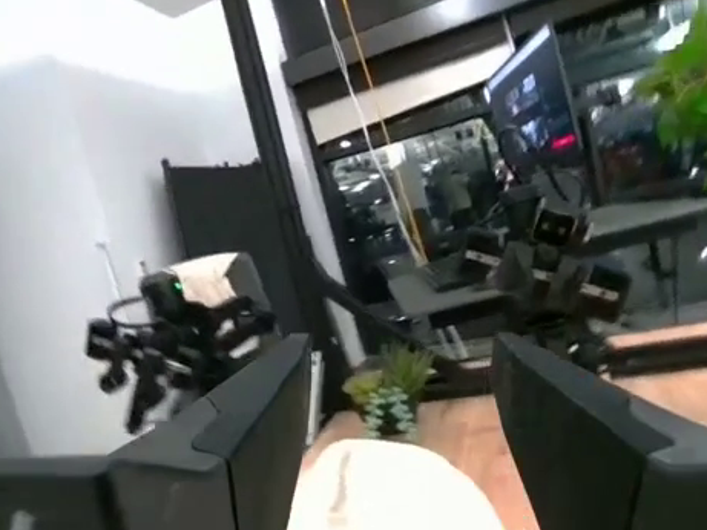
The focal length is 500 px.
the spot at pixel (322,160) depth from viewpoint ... 3.82 m
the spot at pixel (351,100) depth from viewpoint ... 3.63 m
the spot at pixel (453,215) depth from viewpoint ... 3.65 m
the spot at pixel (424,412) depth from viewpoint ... 0.73 m
